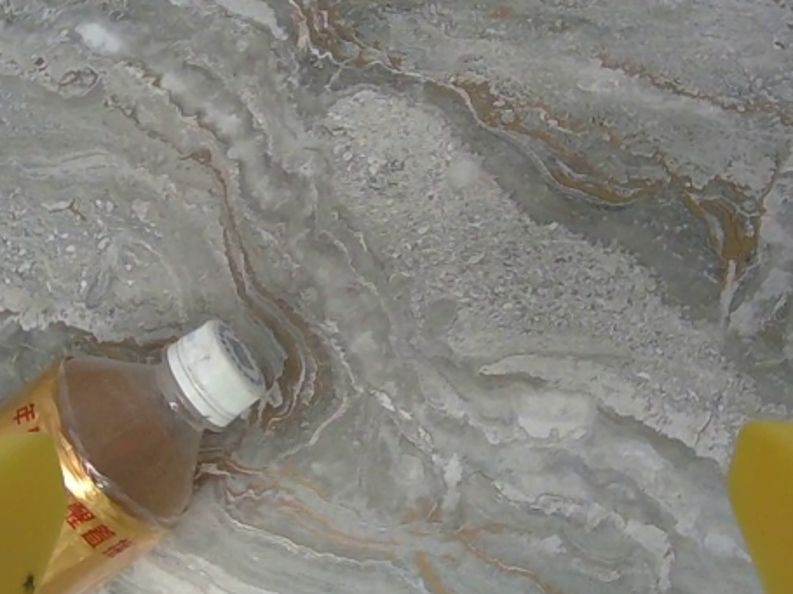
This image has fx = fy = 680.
> Would turning the camera right swing it toward or away from the white cap at column 215, row 368?
away from
> Were the white cap at column 215, row 368 moved across to the gripper's other side, would it appear right of the gripper in the image?
yes
> In the camera image, does the bottle at column 126, row 424 fail to be on the gripper's right?
yes
